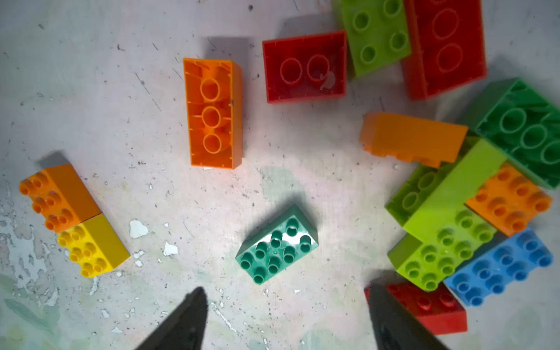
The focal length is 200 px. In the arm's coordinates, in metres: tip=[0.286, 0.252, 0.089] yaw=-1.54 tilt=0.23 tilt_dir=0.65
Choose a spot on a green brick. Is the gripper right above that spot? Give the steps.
Green brick: at (286, 239)
Spot straight below the gripper: (294, 230)
Gap right in the image ≈ -0.005 m
Gap up in the image ≈ -0.008 m
Image right, in the arm's axes = (cos(yaw), sin(yaw)) = (cos(-1.54), sin(-1.54)) = (0.031, -1.000)
Image up, in the arm's axes = (-sin(yaw), cos(yaw)) = (1.000, 0.031)
Move = gap right × image right + gap up × image up = -0.005 × (0.031, -1.000) + (-0.008) × (1.000, 0.031) = (-0.008, 0.005) m
Target = tip + move = (0.286, 0.252) + (-0.008, 0.005) = (0.278, 0.257) m
Distance to move = √((-0.008)² + 0.005²) = 0.009 m
Lined up (within 0.02 m)? 0.009 < 0.02, so yes
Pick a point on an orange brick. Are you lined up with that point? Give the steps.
Orange brick: at (411, 139)
Spot straight below the gripper: (294, 230)
Gap right in the image ≈ 0.068 m
Gap up in the image ≈ 0.066 m
Image right, in the arm's axes = (cos(yaw), sin(yaw)) = (cos(-1.54), sin(-1.54)) = (0.031, -1.000)
Image up, in the arm's axes = (-sin(yaw), cos(yaw)) = (1.000, 0.031)
Move = gap right × image right + gap up × image up = 0.068 × (0.031, -1.000) + 0.066 × (1.000, 0.031) = (0.068, -0.066) m
Target = tip + move = (0.286, 0.252) + (0.068, -0.066) = (0.354, 0.186) m
Distance to move = √(0.068² + (-0.066)²) = 0.095 m
Lined up (within 0.02 m)? 0.095 ≥ 0.02, so no
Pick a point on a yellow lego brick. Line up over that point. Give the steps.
Yellow lego brick: at (92, 242)
Spot straight below the gripper: (294, 230)
Gap right in the image ≈ -0.187 m
Gap up in the image ≈ -0.027 m
Image right, in the arm's axes = (cos(yaw), sin(yaw)) = (cos(-1.54), sin(-1.54)) = (0.031, -1.000)
Image up, in the arm's axes = (-sin(yaw), cos(yaw)) = (1.000, 0.031)
Move = gap right × image right + gap up × image up = -0.187 × (0.031, -1.000) + (-0.027) × (1.000, 0.031) = (-0.033, 0.186) m
Target = tip + move = (0.286, 0.252) + (-0.033, 0.186) = (0.253, 0.438) m
Distance to move = √((-0.033)² + 0.186²) = 0.189 m
Lined up already (within 0.02 m)? 0.189 ≥ 0.02, so no
